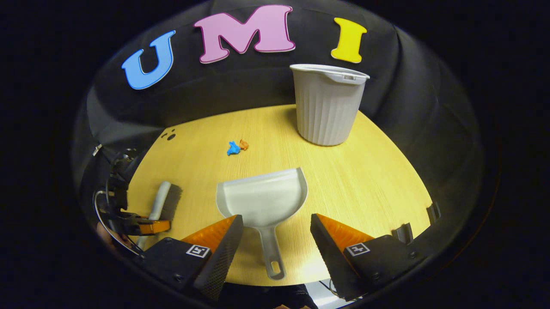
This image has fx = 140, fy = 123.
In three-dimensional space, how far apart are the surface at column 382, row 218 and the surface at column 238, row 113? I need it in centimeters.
Roughly 71.4 centimeters in a straight line.
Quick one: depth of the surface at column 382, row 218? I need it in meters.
It's roughly 0.219 meters from the lens.
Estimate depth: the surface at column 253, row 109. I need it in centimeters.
It's 63.2 centimeters away.
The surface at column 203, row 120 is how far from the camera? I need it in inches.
Looks like 24.3 inches.
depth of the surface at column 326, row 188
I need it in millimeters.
Roughly 306 millimeters.
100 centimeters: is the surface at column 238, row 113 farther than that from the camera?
No.
